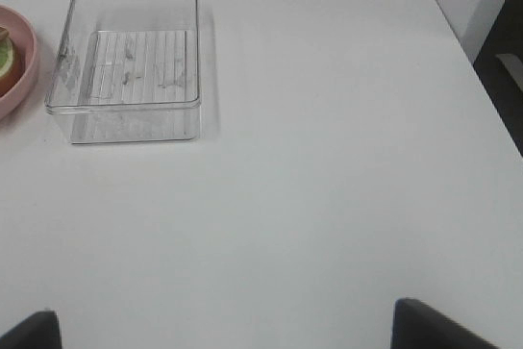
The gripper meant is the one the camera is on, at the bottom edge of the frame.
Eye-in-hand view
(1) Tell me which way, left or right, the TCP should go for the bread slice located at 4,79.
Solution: left
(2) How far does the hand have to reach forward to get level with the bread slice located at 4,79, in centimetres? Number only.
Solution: 39
